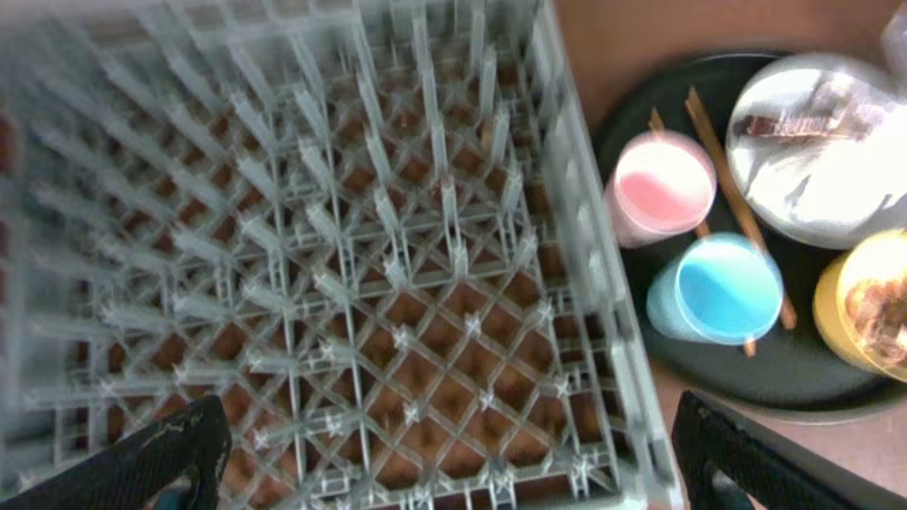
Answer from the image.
If I push the cup from its right side, will it move away from the centre or toward the centre of the photo? Return JSON.
Answer:
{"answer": "toward the centre"}
In the camera view, is neither 'the gripper is right of the cup' nor 'the cup is left of the gripper' false? Return JSON.
Answer:
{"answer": "no"}
